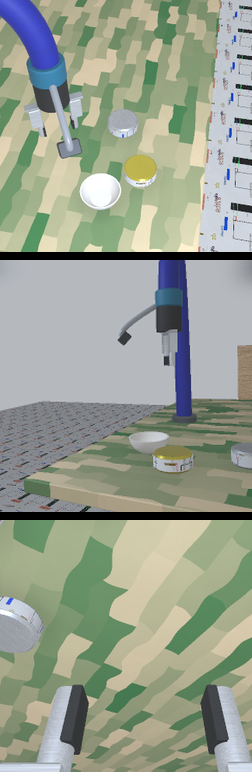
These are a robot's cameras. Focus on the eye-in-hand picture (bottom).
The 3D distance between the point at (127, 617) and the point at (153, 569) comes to 87 mm.
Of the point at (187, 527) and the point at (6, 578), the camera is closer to the point at (187, 527).
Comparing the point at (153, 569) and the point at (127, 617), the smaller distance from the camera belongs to the point at (153, 569).
